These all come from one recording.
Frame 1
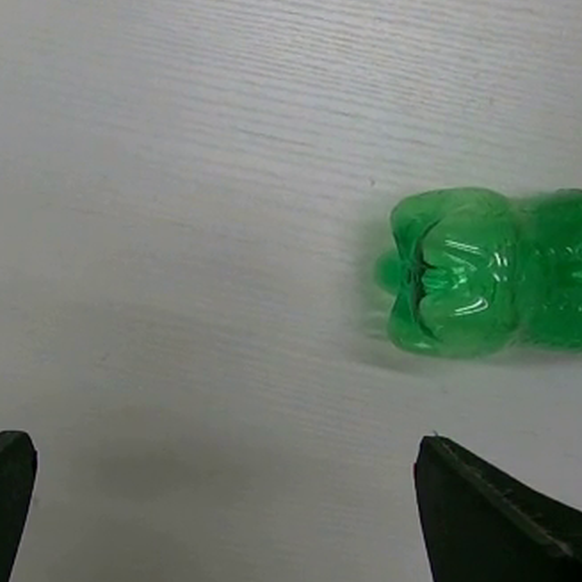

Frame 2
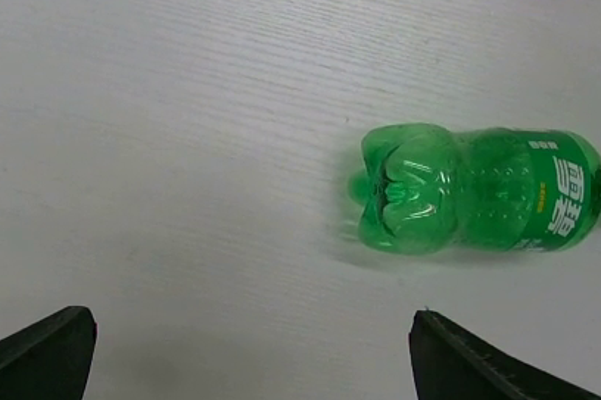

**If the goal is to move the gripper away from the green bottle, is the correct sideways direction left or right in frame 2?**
Left.

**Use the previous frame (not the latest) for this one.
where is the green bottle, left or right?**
Right.

